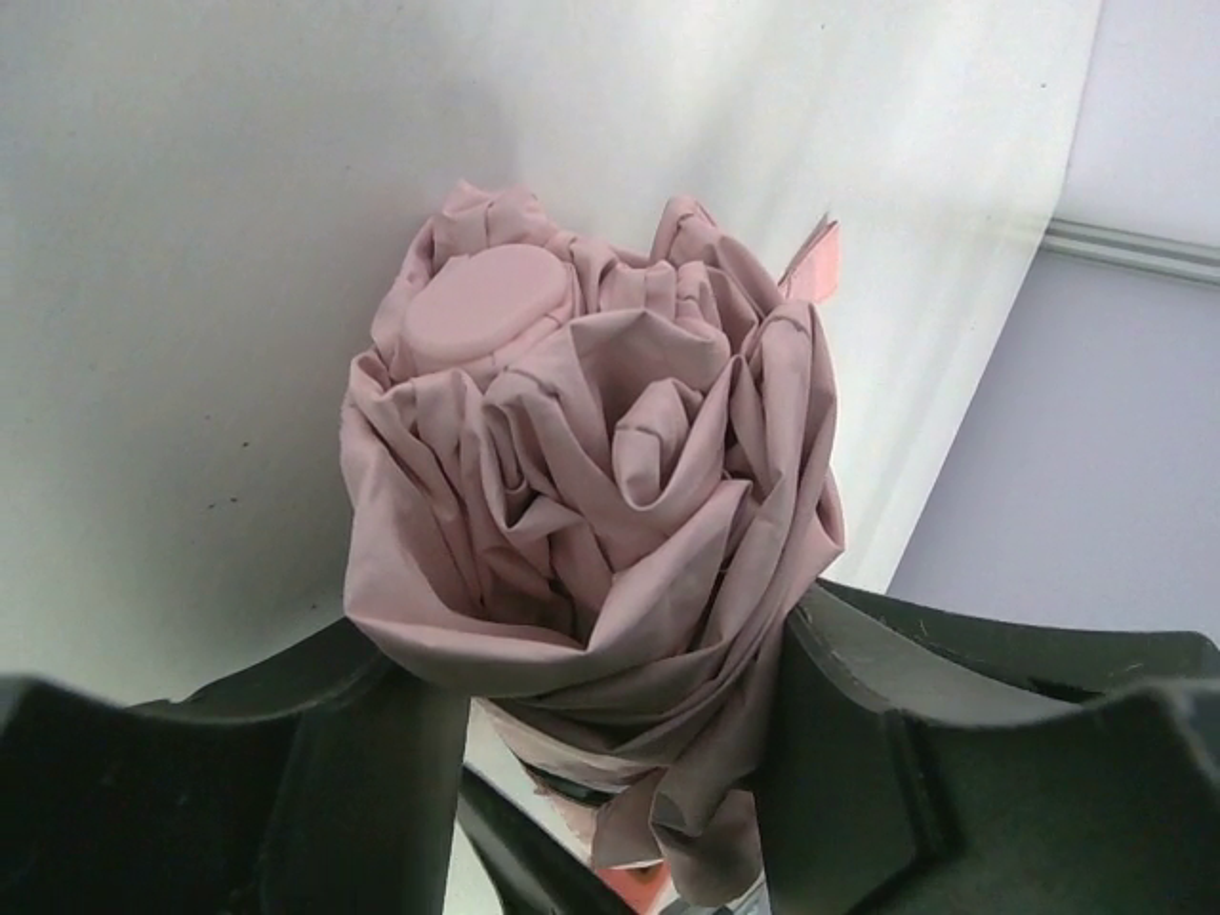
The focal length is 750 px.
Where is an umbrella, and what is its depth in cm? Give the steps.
Pixel: (610, 477)
Edge pixels: (342, 463), (812, 581)
Size in pixels = sqrt((812 - 342)^2 + (581 - 463)^2) = 485 px
Actual size ≈ 6.4 cm
Depth = focal length * actual size / size in pixels = 750 * 6.4 / 485 = 9.9 cm
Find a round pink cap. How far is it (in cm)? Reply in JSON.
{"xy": [487, 305], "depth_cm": 10.1}
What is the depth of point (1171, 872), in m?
0.037
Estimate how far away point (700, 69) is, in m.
0.159
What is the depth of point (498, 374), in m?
0.096
